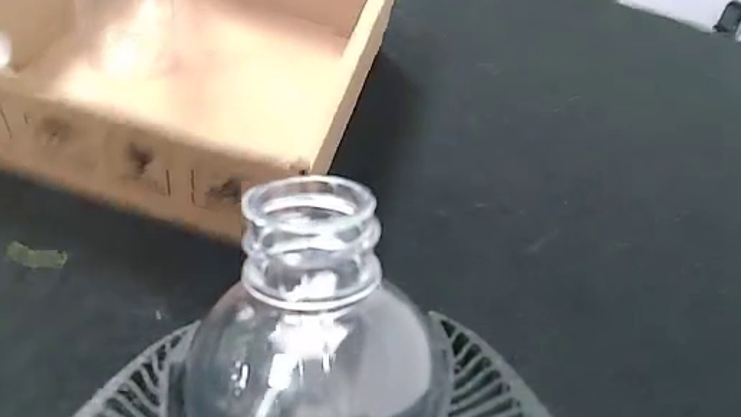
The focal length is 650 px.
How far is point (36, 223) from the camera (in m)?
0.238
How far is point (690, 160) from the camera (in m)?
0.292
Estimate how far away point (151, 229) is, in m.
0.241
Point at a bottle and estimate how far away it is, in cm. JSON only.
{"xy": [318, 368], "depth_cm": 9.6}
